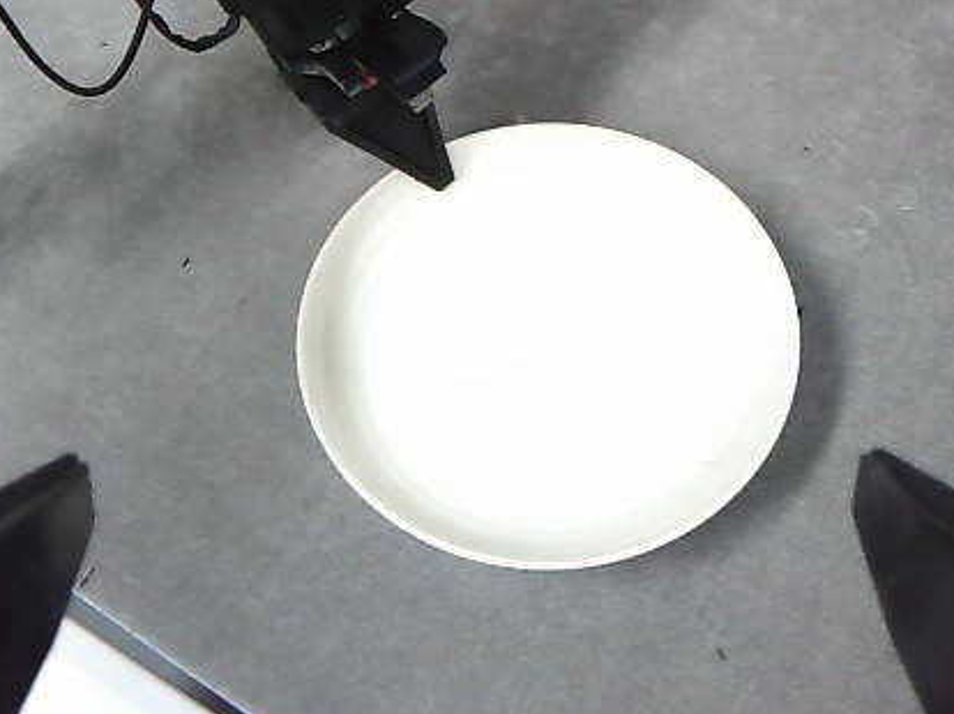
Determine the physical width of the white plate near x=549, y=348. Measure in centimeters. 21.4 centimeters
